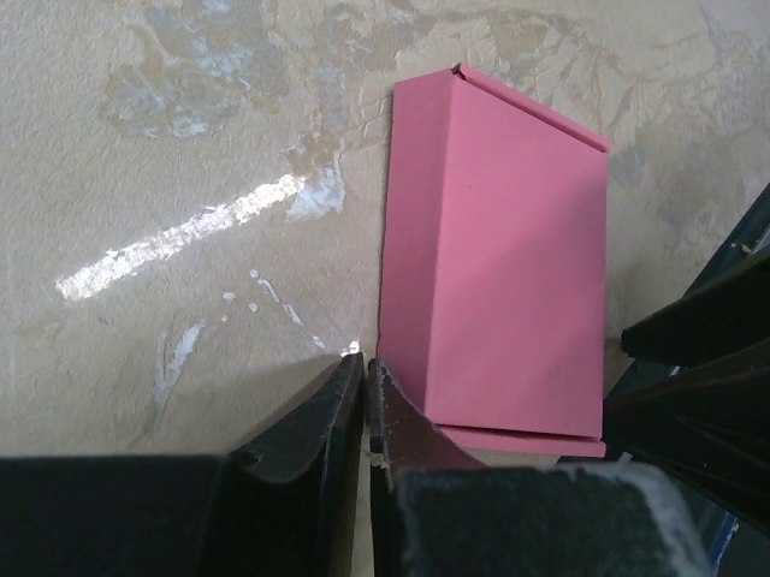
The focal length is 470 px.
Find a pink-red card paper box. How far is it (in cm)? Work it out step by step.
Location: (493, 299)
Endpoints: (490, 448), (495, 82)
Size in the image = √((495 - 490)² + (448 - 82)²) = 366 px
Actual size ≈ 12.4 cm
Depth = focal length × actual size / size in the image = 470 × 12.4 / 366 = 15.9 cm
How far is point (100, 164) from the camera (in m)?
0.125
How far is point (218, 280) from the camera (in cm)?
13.6
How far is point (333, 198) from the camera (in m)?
0.158
